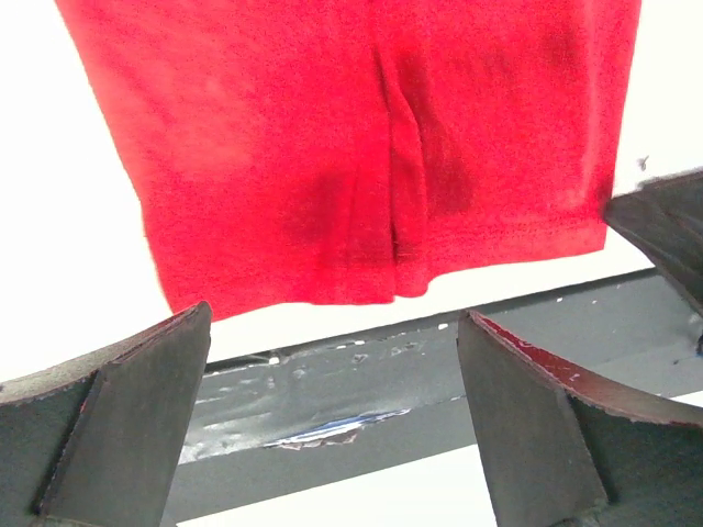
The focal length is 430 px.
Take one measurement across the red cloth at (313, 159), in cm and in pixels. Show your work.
Real size ≈ 24.7 cm
Opposite edges: (122, 159), (614, 159)
Size in the image = 614 − 122 = 492 px
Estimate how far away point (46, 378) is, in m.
0.084
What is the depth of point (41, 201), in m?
0.187
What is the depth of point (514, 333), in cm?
27.8
